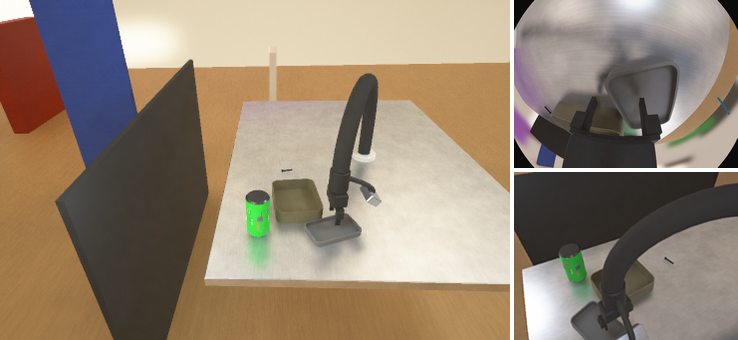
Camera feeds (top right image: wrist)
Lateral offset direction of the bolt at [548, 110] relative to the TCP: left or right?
left
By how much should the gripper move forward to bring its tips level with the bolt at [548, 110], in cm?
0.5 centimetres
